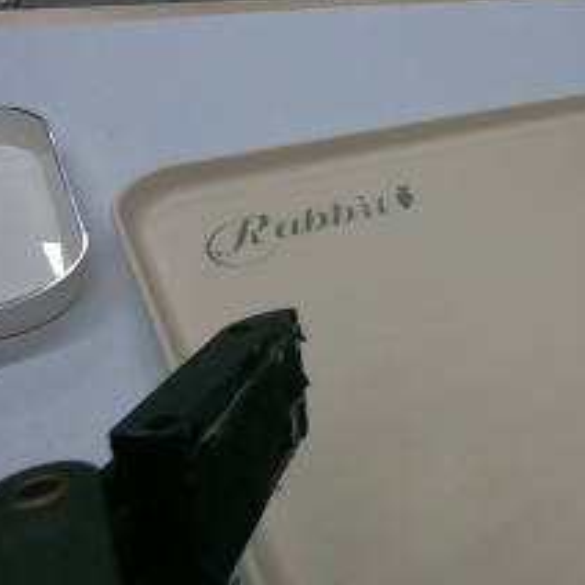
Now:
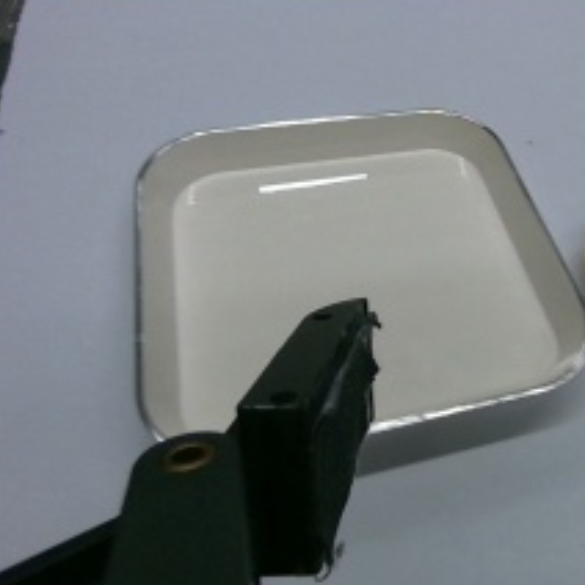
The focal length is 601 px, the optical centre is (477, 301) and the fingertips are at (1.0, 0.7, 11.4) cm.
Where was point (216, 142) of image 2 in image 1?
out of view
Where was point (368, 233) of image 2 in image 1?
out of view
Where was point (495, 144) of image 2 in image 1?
[41, 128]
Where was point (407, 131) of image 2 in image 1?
out of view
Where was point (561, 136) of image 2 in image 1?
[144, 124]
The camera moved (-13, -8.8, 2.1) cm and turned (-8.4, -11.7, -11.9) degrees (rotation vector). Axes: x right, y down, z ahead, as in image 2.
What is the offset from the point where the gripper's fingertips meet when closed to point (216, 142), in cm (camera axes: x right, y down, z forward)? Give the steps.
In image 1: out of view, so can't triangulate
Estimated depth ≈ 26.7 cm
Right of the camera = (x - centre x) · depth / focal length = (216 - 477) · 26.7 / 601 = -11.6 cm
Down from the camera = (y - centre y) · depth / focal length = (142 - 301) · 26.7 / 601 = -7.1 cm
Offset = (right, down, depth) - fingertips = (-11.6, -7.1, 26.7) - (1.0, 0.7, 11.4) = (-12.6, -7.8, 15.3) cm
Between the fingers? no
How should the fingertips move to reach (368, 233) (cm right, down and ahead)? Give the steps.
In image 1: out of view, so can't triangulate
Estimated depth ≈ 25.6 cm
Right of the camera = (x - centre x) · depth / focal length = (368 - 477) · 25.6 / 601 = -4.6 cm
Down from the camera = (y - centre y) · depth / focal length = (233 - 301) · 25.6 / 601 = -2.9 cm
Offset = (right, down, depth) - fingertips = (-4.6, -2.9, 25.6) - (1.0, 0.7, 11.4) = (-5.6, -3.6, 14.2) cm
Between the fingers? no
